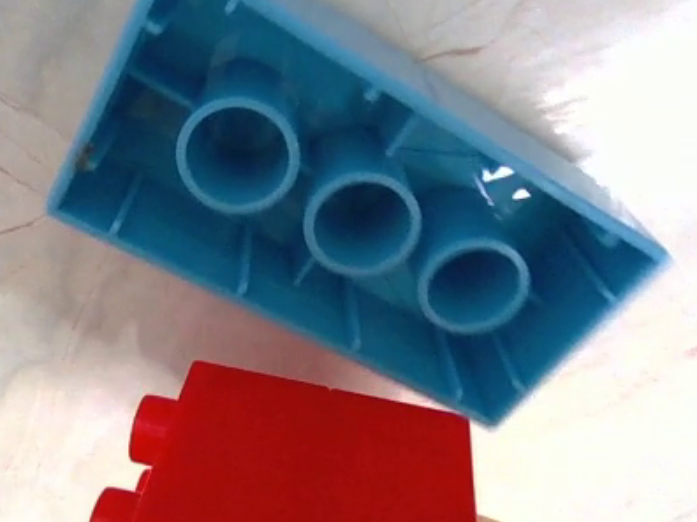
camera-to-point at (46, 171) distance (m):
0.095
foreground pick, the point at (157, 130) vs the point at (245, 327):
point at (157, 130)
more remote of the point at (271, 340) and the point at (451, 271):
point at (271, 340)
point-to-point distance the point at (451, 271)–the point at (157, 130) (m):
0.042
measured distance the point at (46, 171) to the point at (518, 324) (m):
0.069
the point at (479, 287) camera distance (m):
0.089
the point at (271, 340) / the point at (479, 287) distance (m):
0.039
